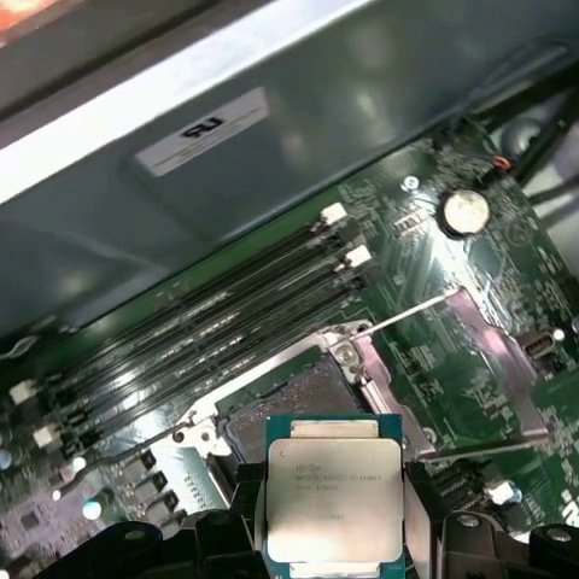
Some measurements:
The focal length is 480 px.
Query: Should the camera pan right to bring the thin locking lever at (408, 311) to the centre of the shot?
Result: Yes.
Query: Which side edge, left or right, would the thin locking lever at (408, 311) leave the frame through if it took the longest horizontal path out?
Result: Left.
